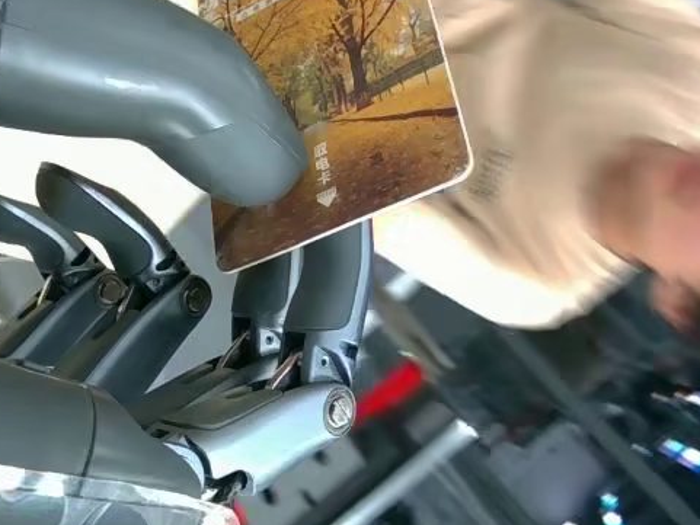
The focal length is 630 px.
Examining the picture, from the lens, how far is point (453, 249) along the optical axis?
76.3cm

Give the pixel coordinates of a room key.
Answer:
(336, 76)

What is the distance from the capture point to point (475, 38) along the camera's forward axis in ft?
2.82

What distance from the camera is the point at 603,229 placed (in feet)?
2.39

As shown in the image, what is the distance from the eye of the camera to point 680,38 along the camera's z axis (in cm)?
77.1

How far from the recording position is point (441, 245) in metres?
0.76

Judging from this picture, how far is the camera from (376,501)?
0.88m
